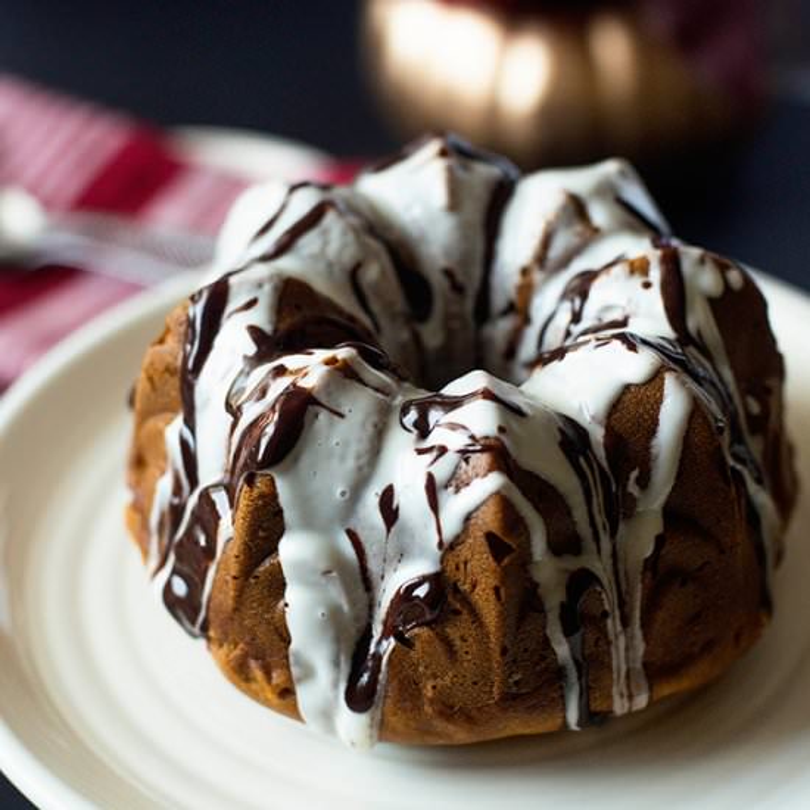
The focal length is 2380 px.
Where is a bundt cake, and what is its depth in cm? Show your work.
Position in the image: (464, 449)
Edges: (134, 449), (788, 455)
Size in pixels = √((788 − 134)² + (455 − 449)²) = 654 px
Actual size ≈ 20.5 cm
Distance from the camera = focal length × actual size ÷ size in pixels = 2380 × 20.5 ÷ 654 = 74.6 cm
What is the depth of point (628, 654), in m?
0.744
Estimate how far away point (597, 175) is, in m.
0.845
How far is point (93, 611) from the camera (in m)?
0.841
